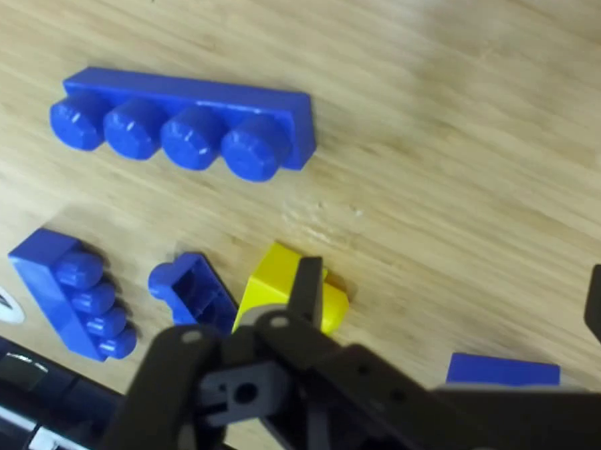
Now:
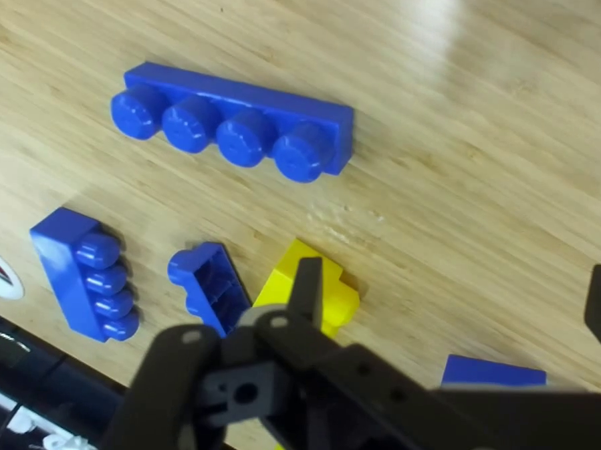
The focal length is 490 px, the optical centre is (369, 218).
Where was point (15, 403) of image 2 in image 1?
[34, 424]
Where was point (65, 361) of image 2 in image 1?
[81, 380]
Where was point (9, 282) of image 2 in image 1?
[9, 306]
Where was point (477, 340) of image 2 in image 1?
[481, 336]
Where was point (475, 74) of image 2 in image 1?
[437, 40]
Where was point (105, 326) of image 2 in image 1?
[101, 345]
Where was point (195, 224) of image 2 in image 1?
[172, 235]
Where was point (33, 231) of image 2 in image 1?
[11, 254]
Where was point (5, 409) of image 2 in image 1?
[26, 431]
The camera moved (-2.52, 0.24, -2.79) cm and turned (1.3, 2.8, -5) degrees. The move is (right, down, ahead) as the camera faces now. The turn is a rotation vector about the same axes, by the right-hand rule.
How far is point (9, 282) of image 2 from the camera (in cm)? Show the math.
Same point in image 1: (9, 306)
Lens distortion: small
With the camera's turn undone = (9, 306) rotated by (-1.3, -2.8, 5) degrees = (-38, 287)
Shift in x = -38 - 9 = -47 px
Pixels from centre = -38 - 369 = -407 px
Depth = (focal length · move right - pixels from centre · move ahead) / shift = (490 · (-2.52) - (-407) · (-2.79)) / (-47) = (-1234.8 - 1135.53) / (-47) = -2370.33 / (-47) = 50.4 cm
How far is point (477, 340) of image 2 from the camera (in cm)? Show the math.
Same point in image 1: (481, 336)
Lens distortion: small
With the camera's turn undone = (481, 336) rotated by (-1.3, -2.8, 5) degrees = (446, 355)
Shift in x = 446 - 477 = -31 px
Pixels from centre = 446 - 369 = 77 px
Depth = (focal length · move right - pixels from centre · move ahead) / shift = (490 · (-2.52) - 77 · (-2.79)) / (-31) = (-1234.8 - (-214.83)) / (-31) = -1019.97 / (-31) = 32.9 cm
